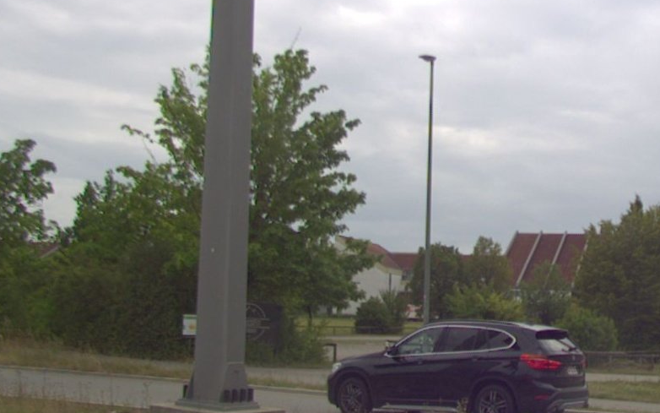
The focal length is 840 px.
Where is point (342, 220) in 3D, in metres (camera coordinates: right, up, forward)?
(0.53, -0.49, 31.04)

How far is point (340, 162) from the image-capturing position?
29153 mm

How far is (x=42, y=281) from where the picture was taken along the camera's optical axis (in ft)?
125

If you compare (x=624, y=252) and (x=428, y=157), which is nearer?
(x=428, y=157)

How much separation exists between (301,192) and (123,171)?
5588 millimetres

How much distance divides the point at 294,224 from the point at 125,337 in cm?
652

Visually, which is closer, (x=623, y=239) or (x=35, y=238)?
(x=35, y=238)

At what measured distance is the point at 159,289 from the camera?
28.3 metres

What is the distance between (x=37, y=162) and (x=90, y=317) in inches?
522

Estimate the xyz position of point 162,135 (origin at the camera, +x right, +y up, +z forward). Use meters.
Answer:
(-4.85, 1.98, 27.62)

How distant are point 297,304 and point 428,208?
1230 cm

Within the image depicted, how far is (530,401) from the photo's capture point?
11.4 m

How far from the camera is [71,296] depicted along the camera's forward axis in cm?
3149

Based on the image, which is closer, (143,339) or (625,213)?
(143,339)

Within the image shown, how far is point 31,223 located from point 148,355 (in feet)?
56.8

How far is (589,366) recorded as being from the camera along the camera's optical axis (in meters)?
11.1

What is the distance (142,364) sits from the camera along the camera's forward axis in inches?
917

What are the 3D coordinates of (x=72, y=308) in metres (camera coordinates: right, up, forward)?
(-8.63, -3.52, 31.35)

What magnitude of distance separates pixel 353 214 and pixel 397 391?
60.6ft

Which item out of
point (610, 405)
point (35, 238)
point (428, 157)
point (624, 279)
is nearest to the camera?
point (610, 405)

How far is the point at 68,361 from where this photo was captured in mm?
25478

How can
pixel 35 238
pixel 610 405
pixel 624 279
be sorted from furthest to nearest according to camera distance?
1. pixel 624 279
2. pixel 35 238
3. pixel 610 405

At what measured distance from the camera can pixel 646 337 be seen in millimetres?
42329
